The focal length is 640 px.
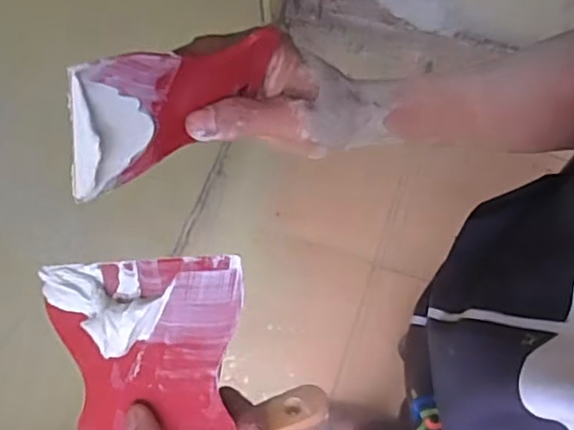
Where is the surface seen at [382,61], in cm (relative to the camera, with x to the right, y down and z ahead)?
(25.0, -40.0, 167.6)

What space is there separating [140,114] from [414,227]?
129.6 centimetres

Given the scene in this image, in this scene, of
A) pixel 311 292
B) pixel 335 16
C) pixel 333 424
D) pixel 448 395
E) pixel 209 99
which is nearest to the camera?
pixel 209 99

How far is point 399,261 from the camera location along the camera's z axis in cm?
153.5

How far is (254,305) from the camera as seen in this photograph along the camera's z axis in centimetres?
148.9

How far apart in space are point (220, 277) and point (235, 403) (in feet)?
0.280

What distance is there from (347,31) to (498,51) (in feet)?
1.283

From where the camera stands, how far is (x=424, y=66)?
166.4 centimetres

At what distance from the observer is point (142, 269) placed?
1.235 feet

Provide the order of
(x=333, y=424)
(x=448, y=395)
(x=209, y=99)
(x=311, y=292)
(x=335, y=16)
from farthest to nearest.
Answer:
(x=335, y=16) → (x=311, y=292) → (x=333, y=424) → (x=448, y=395) → (x=209, y=99)

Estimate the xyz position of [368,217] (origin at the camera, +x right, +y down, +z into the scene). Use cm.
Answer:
(20.5, 0.7, 160.9)

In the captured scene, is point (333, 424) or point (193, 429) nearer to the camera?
point (193, 429)

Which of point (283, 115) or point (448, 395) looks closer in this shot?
point (283, 115)

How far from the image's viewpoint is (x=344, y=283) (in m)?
1.558

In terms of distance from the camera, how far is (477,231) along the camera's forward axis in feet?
1.664

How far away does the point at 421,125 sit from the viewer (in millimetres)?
417

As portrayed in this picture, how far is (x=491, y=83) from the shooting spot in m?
0.424

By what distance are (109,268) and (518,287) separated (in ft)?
0.813

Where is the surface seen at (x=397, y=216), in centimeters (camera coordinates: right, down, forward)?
(27.3, 0.5, 157.0)

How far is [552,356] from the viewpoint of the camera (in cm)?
31.0

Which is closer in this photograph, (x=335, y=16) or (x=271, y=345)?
(x=271, y=345)

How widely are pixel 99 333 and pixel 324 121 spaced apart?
0.174 m

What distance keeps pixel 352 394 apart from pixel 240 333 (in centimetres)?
28.7
